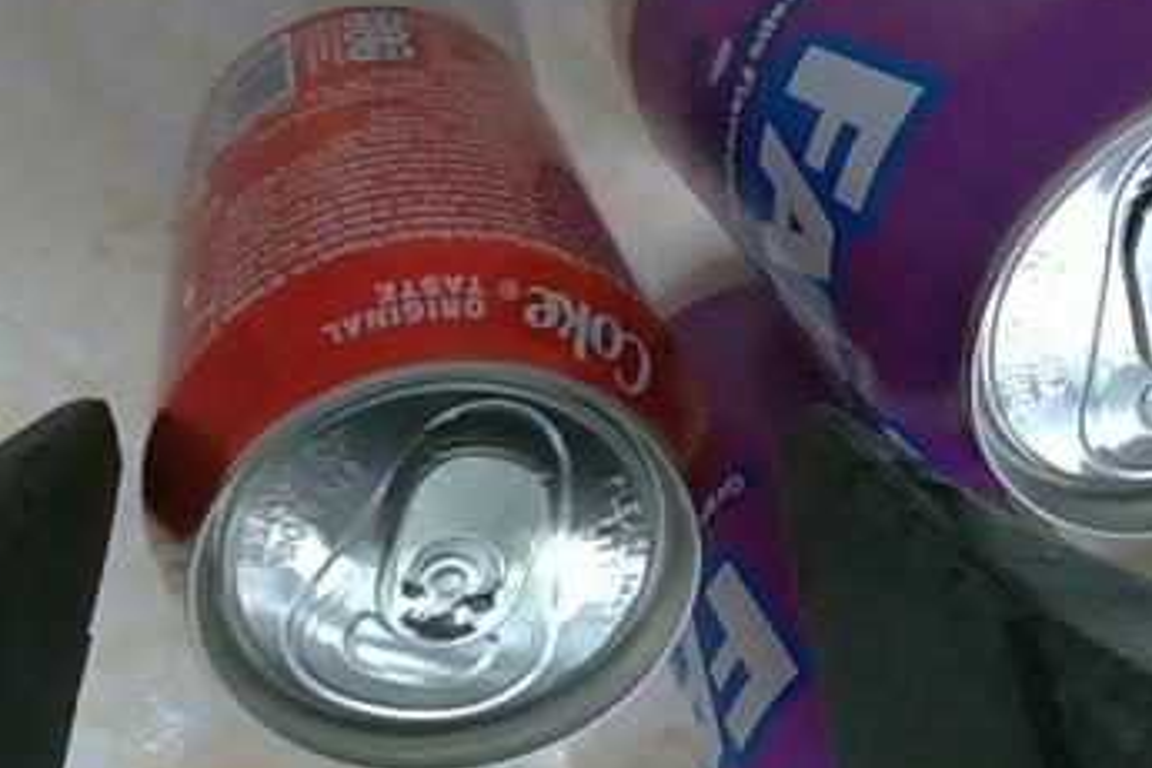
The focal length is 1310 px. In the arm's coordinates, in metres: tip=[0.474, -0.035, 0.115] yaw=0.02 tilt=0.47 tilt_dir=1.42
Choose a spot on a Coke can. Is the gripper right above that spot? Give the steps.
Coke can: pixel (419, 505)
Going straight down, the gripper lands at: (449, 443)
Offset right in the image ~ -0.004 m
Offset up in the image ~ 0.004 m
Image right, in the arm's axes = (cos(yaw), sin(yaw)) = (cos(0.02), sin(0.02)) = (1.000, 0.020)
Image up, in the arm's axes = (-sin(yaw), cos(yaw)) = (-0.020, 1.000)
Move = offset right * image right + offset up * image up = -0.004 * (1.000, 0.020) + 0.004 * (-0.020, 1.000) = (-0.004, 0.004) m
New position = tip + move = (0.474, -0.035) + (-0.004, 0.004) = (0.470, -0.031) m
Distance to move = sqrt((-0.004)**2 + 0.004**2) = 0.006 m
Lined up (within 0.02 m)? 0.006 < 0.02, so yes
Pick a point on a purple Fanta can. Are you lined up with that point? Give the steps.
Purple Fanta can: pixel (746, 676)
Going straight down, the gripper lands at: (449, 443)
Offset right in the image ~ 0.042 m
Offset up in the image ~ -0.047 m
Image right, in the arm's axes = (cos(yaw), sin(yaw)) = (cos(0.02), sin(0.02)) = (1.000, 0.020)
Image up, in the arm's axes = (-sin(yaw), cos(yaw)) = (-0.020, 1.000)
Move = offset right * image right + offset up * image up = 0.042 * (1.000, 0.020) + (-0.047) * (-0.020, 1.000) = (0.043, -0.046) m
New position = tip + move = (0.474, -0.035) + (0.043, -0.046) = (0.517, -0.081) m
Distance to move = sqrt(0.043**2 + (-0.046)**2) = 0.063 m
Lined up (within 0.02 m)? 0.063 >= 0.02, so no
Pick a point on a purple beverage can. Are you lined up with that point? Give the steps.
Purple beverage can: pixel (1096, 205)
Going straight down, the gripper lands at: (449, 443)
Offset right in the image ~ 0.063 m
Offset up in the image ~ 0.032 m
Image right, in the arm's axes = (cos(yaw), sin(yaw)) = (cos(0.02), sin(0.02)) = (1.000, 0.020)
Image up, in the arm's axes = (-sin(yaw), cos(yaw)) = (-0.020, 1.000)
Move = offset right * image right + offset up * image up = 0.063 * (1.000, 0.020) + 0.032 * (-0.020, 1.000) = (0.062, 0.033) m
New position = tip + move = (0.474, -0.035) + (0.062, 0.033) = (0.536, -0.002) m
Distance to move = sqrt(0.062**2 + 0.033**2) = 0.070 m
Lined up (within 0.02 m)? 0.070 >= 0.02, so no
